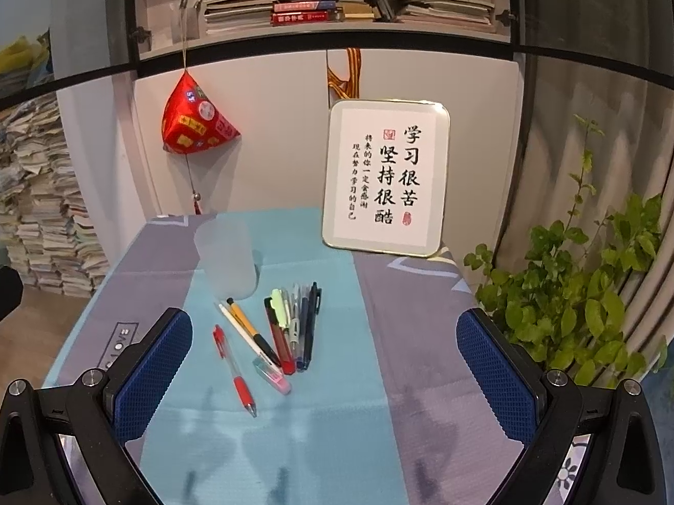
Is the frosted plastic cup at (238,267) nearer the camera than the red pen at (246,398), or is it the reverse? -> red pen
